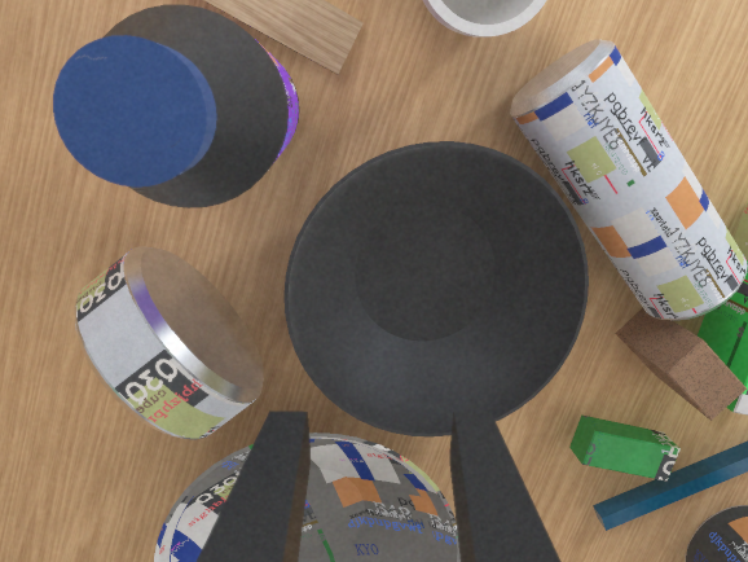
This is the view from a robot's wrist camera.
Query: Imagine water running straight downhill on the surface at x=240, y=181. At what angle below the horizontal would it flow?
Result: 67 deg
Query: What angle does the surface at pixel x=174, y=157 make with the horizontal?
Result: 0 deg
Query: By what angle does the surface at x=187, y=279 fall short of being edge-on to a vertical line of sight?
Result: 0 deg
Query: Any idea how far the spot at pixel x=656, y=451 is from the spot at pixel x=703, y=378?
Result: 7.0 centimeters
